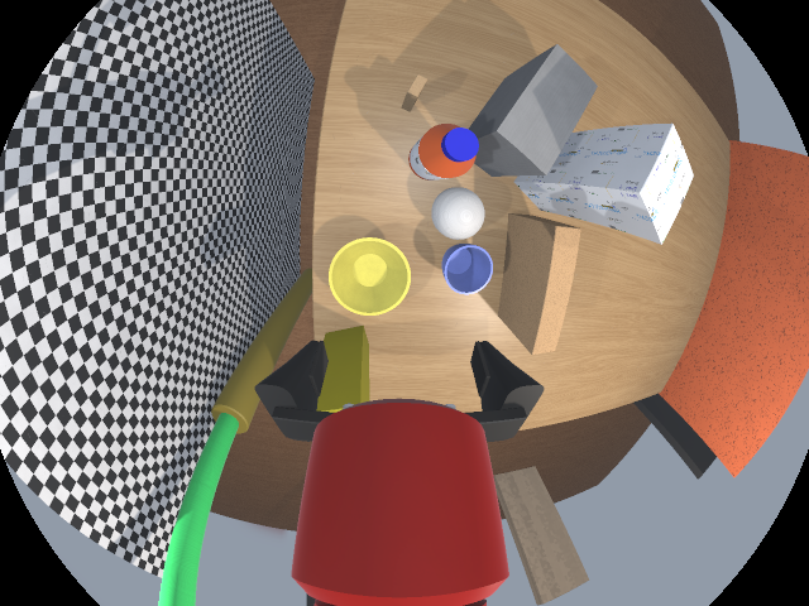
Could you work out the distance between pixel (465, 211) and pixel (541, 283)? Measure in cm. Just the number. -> 12.3
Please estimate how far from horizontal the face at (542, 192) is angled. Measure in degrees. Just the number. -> 90
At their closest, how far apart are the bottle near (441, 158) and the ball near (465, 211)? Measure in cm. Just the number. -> 1.4
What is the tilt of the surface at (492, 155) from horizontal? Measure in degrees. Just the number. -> 90
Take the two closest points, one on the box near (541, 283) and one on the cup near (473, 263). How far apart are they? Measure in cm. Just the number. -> 4.3
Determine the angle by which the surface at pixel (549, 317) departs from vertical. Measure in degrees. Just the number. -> 89
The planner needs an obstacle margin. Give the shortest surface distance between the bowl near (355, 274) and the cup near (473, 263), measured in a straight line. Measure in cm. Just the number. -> 4.1
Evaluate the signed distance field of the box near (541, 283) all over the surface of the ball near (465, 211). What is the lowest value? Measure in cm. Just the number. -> 5.5
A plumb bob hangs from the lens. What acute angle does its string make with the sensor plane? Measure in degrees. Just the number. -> 65
